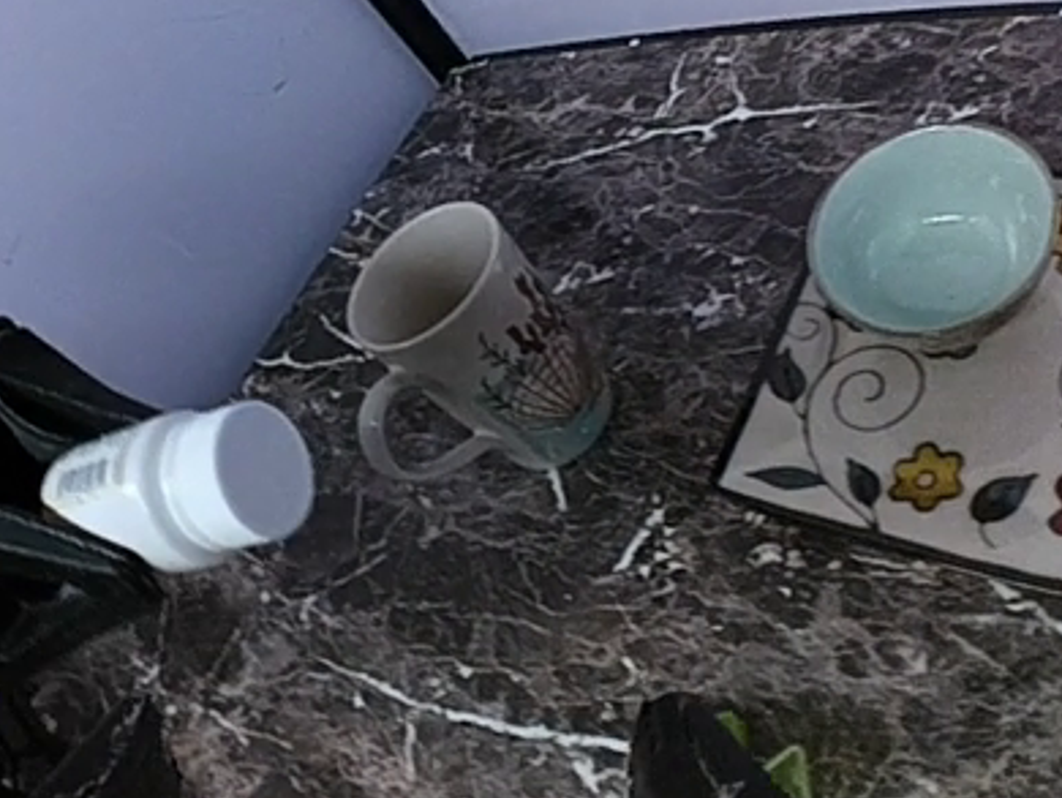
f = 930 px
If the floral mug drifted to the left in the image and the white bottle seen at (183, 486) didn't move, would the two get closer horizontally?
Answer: Yes.
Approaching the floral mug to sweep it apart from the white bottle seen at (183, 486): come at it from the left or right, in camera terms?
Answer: Left.
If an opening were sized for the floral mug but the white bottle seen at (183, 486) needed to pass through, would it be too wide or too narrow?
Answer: Too wide.
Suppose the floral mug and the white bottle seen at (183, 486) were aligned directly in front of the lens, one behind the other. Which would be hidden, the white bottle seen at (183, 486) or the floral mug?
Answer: The floral mug.
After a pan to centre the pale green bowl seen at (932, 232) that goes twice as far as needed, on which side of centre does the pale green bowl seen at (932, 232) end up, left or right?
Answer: Left.
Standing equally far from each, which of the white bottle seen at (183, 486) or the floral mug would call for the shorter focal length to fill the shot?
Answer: The floral mug.
